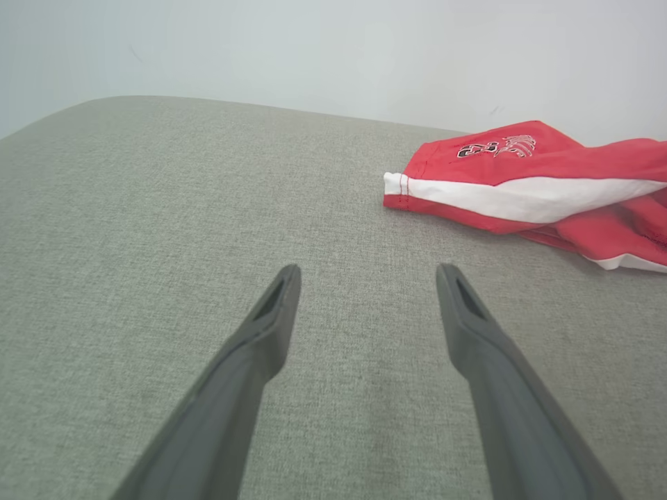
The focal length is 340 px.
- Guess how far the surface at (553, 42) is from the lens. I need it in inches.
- Depth: 19.6 in.
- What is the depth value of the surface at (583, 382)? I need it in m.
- 0.162 m.
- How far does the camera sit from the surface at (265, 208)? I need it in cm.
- 24.6 cm, roughly.
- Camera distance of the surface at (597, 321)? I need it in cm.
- I'd say 18.8 cm.
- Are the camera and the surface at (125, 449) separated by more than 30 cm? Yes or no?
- no
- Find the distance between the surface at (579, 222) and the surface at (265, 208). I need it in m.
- Close to 0.216 m.
